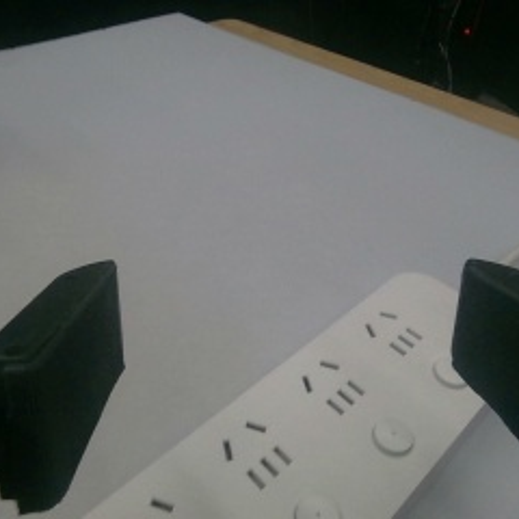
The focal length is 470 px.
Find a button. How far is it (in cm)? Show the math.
Pixel: (392, 435)
Edge pixels: (373, 437), (414, 437)
Span in pixels = 414 - 373 = 41 px
True span ≈ 1.5 cm
Depth = focal length · true span / span in pixels = 470 · 1.5 / 41 = 17.2 cm
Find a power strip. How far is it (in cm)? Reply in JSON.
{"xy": [325, 446], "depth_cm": 16.9}
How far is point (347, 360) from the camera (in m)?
0.198
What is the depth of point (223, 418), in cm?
17.6
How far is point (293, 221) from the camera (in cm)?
32.0
